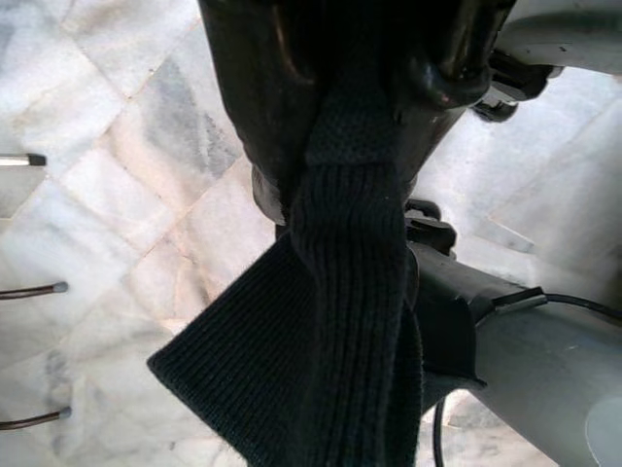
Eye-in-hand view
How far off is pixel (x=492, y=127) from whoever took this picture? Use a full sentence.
Pixel (x=492, y=127) has a depth from the camera of 72.6 centimetres.
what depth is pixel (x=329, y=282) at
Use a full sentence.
The scene depth at pixel (x=329, y=282) is 6.3 centimetres.
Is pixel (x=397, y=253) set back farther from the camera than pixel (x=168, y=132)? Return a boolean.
false
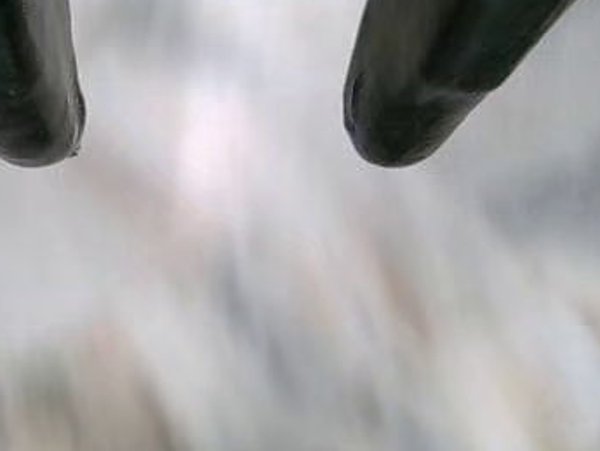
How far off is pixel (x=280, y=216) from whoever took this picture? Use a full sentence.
Pixel (x=280, y=216) has a depth from the camera of 90.2 centimetres.
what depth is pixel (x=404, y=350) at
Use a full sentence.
The scene depth at pixel (x=404, y=350) is 96.9 centimetres.
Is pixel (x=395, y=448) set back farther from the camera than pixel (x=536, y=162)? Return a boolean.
true
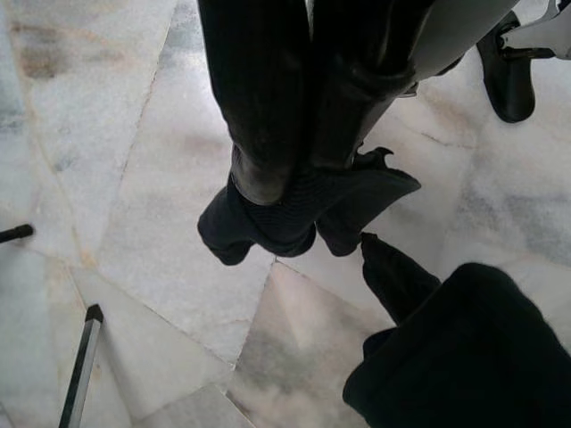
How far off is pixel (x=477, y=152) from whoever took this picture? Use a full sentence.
Pixel (x=477, y=152) has a depth from the camera of 62.8 centimetres.
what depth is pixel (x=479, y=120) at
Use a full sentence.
The scene depth at pixel (x=479, y=120) is 62.3 centimetres.
